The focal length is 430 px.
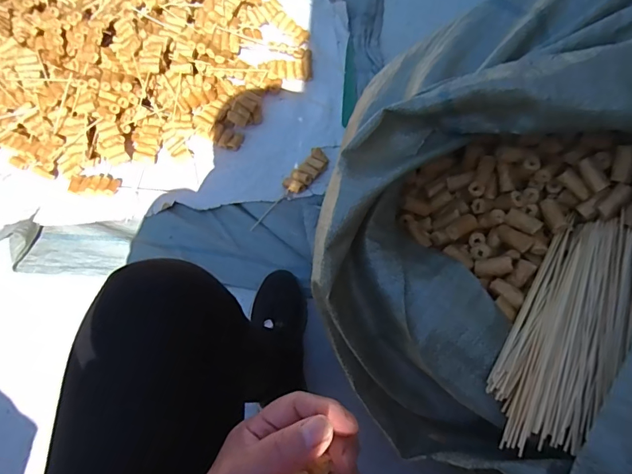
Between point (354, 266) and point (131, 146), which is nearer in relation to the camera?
point (354, 266)

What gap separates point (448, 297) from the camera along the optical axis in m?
0.461

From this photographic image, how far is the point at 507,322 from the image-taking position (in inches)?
18.17

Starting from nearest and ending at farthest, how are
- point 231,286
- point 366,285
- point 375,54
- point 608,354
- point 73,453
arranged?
1. point 73,453
2. point 608,354
3. point 366,285
4. point 231,286
5. point 375,54

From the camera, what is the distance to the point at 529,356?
0.441 m

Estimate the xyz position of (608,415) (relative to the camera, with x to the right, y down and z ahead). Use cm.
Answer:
(24.8, 15.1, 36.7)

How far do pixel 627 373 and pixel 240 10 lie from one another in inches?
40.35

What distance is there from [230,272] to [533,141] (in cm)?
54.7

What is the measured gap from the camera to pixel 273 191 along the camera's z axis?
34.05 inches

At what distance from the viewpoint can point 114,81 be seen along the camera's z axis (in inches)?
34.65

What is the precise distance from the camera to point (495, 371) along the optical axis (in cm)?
43.8

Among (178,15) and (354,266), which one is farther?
(178,15)

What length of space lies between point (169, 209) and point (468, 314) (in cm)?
62.9

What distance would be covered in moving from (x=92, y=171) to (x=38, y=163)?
12.0 centimetres

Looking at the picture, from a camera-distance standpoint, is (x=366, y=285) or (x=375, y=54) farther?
(x=375, y=54)

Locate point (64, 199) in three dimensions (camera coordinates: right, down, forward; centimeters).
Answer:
(-51.5, -7.8, 88.8)

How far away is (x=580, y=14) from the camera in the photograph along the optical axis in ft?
1.606

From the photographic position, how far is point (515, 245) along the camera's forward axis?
0.505 metres

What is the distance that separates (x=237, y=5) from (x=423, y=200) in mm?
711

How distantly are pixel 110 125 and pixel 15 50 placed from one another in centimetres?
28.6

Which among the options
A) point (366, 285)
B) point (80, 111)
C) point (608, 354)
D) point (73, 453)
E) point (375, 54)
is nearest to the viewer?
point (73, 453)

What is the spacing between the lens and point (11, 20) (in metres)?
1.014

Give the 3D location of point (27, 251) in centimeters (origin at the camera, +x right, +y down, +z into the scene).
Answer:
(-57.8, 2.9, 86.9)
